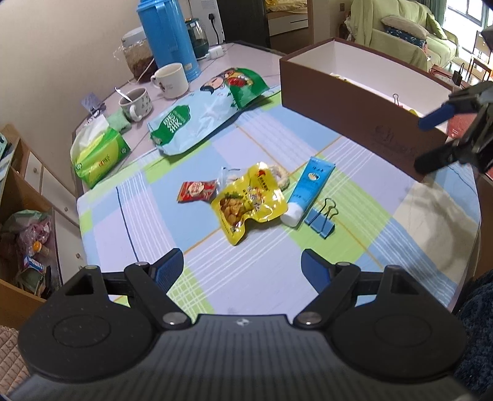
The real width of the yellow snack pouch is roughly 2.8 inches.
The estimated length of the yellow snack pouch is 4.0 inches.
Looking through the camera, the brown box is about 13.3 inches away.
